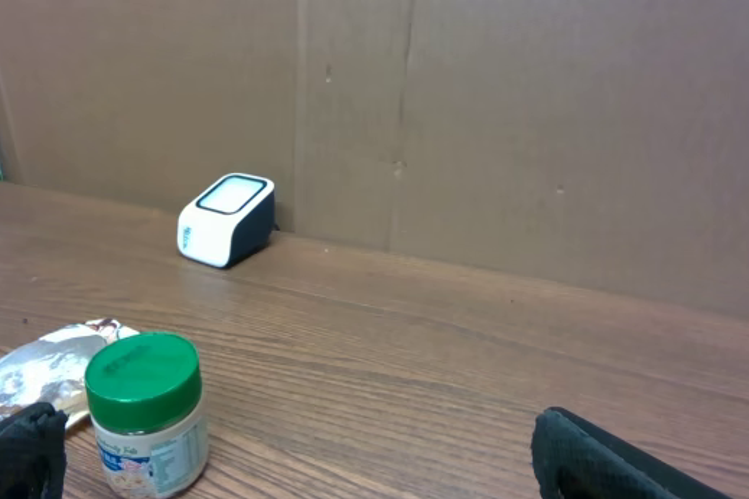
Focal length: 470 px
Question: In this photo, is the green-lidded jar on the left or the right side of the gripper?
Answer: left

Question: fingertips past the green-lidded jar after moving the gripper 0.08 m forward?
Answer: no

